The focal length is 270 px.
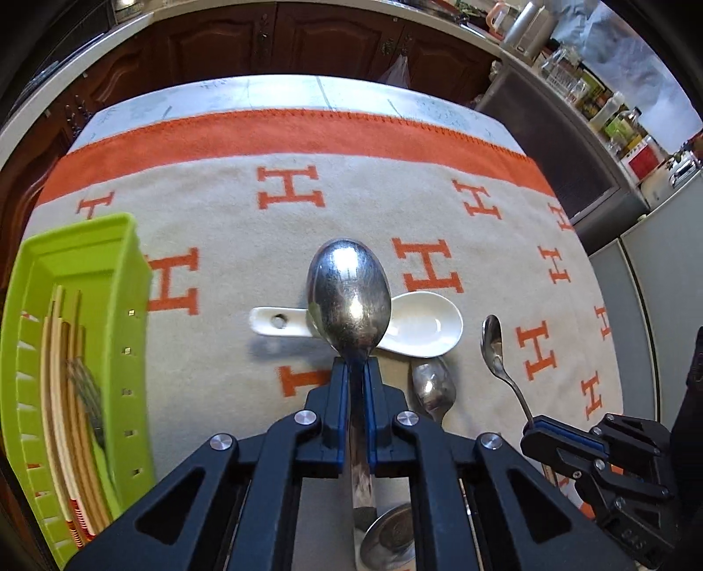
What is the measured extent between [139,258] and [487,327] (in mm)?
188

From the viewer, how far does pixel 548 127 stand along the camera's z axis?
49.0cm

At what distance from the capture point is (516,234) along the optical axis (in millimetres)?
227

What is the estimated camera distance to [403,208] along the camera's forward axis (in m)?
0.198

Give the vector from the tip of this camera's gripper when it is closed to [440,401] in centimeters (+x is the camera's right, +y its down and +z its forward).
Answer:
(5.3, 2.5, 1.2)

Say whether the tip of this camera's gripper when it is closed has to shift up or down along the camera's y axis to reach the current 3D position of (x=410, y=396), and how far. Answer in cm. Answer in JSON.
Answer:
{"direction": "down", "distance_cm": 2.3}

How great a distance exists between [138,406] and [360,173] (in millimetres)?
222

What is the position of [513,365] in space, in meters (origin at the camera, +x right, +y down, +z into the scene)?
(0.123, 0.051, 0.172)

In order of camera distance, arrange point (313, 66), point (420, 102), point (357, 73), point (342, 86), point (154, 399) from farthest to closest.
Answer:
1. point (357, 73)
2. point (313, 66)
3. point (420, 102)
4. point (342, 86)
5. point (154, 399)

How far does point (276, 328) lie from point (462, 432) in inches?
5.14

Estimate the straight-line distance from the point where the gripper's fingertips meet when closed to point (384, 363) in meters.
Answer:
0.029

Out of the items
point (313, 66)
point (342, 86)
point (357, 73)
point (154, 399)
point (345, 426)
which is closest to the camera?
point (345, 426)

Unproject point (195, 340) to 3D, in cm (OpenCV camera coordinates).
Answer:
(-8.6, 2.4, 13.1)

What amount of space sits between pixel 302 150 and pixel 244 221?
86 millimetres

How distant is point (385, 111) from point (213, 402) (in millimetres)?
327

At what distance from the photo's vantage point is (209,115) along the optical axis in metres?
0.197

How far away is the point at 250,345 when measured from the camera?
0.454 ft

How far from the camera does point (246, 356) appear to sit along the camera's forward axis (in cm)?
13.6

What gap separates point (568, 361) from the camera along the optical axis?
0.622ft

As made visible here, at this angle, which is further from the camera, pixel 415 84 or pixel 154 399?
pixel 415 84

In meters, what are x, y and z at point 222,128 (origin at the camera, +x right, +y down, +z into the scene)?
(-0.117, -0.155, 0.192)

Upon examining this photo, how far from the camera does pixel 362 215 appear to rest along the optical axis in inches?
7.34

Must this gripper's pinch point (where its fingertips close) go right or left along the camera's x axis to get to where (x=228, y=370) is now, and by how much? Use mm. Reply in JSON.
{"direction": "left", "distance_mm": 65}

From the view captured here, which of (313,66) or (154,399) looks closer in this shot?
(154,399)

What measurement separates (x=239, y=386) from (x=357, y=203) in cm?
14.5

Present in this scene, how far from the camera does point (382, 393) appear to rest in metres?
0.096

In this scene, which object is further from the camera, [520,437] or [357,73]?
[357,73]
